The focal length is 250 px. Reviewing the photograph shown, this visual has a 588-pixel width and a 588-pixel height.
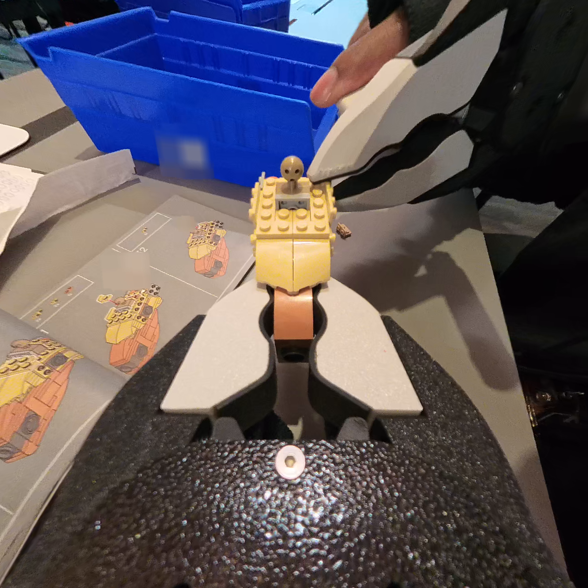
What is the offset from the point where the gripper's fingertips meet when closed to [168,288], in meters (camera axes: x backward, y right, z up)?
(-0.068, -0.107, -0.006)

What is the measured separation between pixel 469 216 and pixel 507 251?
176mm

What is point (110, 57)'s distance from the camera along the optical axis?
30.5 cm

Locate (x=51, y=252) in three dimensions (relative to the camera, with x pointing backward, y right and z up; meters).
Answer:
(-0.223, -0.219, 0.037)

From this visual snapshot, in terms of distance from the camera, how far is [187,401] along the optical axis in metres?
0.064

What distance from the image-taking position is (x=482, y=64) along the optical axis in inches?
4.13

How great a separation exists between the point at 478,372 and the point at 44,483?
0.909 ft

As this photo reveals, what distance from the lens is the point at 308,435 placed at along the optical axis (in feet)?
0.534

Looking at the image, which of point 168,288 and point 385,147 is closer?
point 385,147

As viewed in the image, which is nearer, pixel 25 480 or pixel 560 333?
pixel 25 480

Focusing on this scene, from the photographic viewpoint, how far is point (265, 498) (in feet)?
0.145

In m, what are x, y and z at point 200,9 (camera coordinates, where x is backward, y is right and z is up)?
(-0.447, -0.169, 0.515)

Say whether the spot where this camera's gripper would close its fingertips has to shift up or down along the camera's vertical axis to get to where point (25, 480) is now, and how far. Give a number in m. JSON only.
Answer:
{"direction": "down", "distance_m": 0.095}

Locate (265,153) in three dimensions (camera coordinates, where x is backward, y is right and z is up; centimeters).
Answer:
(-25.6, -2.9, 14.6)

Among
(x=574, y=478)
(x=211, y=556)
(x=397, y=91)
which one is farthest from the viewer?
(x=574, y=478)

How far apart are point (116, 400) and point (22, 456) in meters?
0.107

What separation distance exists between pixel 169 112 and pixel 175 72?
0.231 metres

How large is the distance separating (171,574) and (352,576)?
0.027 metres

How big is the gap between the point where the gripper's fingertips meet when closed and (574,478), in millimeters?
230

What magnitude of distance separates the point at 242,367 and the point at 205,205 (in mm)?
254

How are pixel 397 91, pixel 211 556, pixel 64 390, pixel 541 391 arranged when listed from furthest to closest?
pixel 541 391 > pixel 64 390 > pixel 397 91 > pixel 211 556

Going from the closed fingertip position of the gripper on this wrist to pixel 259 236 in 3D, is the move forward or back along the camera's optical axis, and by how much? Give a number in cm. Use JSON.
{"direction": "back", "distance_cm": 3.6}

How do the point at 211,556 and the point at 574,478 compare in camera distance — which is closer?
the point at 211,556

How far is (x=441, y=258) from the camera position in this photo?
0.268m

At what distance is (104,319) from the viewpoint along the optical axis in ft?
0.619

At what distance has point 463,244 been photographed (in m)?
0.284

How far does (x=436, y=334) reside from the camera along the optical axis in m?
0.215
